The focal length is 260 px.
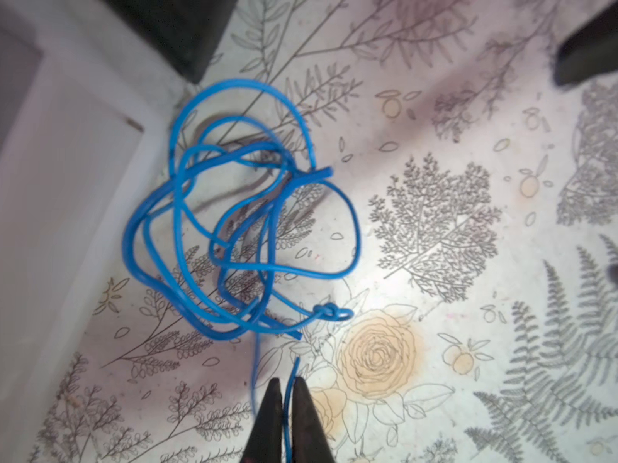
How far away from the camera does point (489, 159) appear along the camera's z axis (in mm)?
120

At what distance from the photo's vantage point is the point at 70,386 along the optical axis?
0.309 ft

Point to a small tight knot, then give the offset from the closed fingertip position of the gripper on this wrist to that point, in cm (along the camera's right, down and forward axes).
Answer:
(329, 312), offset (1.7, -2.2, 2.1)

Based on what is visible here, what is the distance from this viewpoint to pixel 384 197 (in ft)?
0.37

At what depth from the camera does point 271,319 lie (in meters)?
0.11

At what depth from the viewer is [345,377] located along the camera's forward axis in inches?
4.60

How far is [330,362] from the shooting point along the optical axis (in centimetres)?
11.5

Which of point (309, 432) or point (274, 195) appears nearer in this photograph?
point (309, 432)

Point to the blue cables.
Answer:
(269, 256)

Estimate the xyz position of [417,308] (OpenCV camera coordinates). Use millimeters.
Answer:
(49, 33, 121)

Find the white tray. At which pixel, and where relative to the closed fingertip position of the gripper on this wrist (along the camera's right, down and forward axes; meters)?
(29, 200), offset (-0.053, -0.061, -0.039)

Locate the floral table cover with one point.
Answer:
(450, 320)

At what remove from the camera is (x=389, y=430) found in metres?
0.12

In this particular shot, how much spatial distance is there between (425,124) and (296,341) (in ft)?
0.33

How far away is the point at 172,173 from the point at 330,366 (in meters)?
0.10

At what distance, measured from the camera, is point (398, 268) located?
0.12 m

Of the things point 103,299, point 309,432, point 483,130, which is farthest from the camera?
point 483,130

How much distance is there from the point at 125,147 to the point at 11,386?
6.6 centimetres

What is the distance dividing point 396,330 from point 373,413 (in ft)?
0.13

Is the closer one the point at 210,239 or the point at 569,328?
the point at 210,239

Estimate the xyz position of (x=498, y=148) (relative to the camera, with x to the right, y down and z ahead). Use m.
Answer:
(0.081, -0.033, 0.121)
